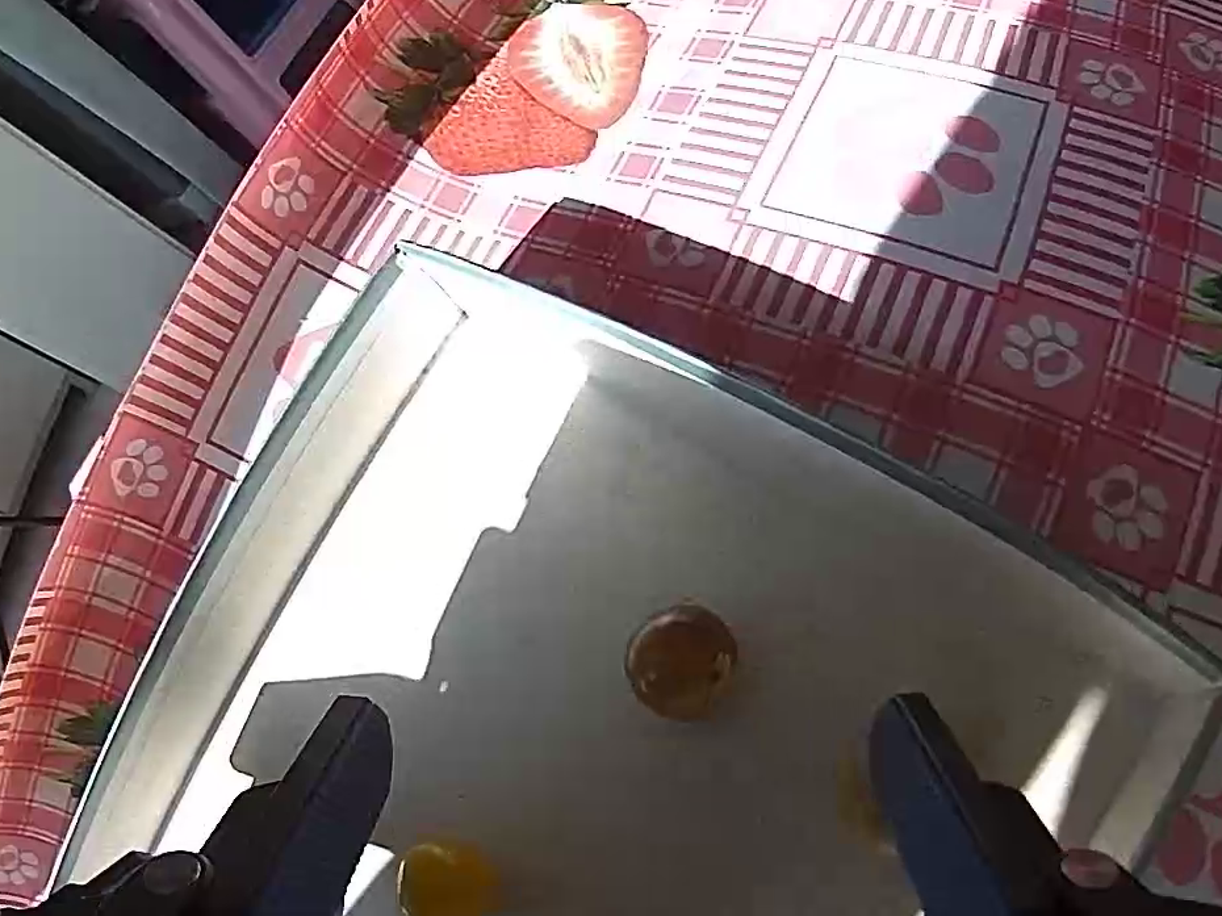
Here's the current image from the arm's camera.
- Does nudging the small yellow fruit at pixel (447, 881) toward the right edge of the picture mean closing in on the round tan fruit at pixel (681, 656) sideways? Format: JSON
- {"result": "yes"}
- Tearing strips off a print of this image starting at its bottom, which of the round tan fruit at pixel (681, 656) or the small yellow fruit at pixel (447, 881) is torn away first? Format: JSON
- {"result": "the small yellow fruit"}
- To widen the gap between the round tan fruit at pixel (681, 656) and the small yellow fruit at pixel (447, 881) by nudging only the small yellow fruit at pixel (447, 881), which side of the small yellow fruit at pixel (447, 881) do you touch, right or left, in the camera's view? Format: JSON
- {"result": "right"}
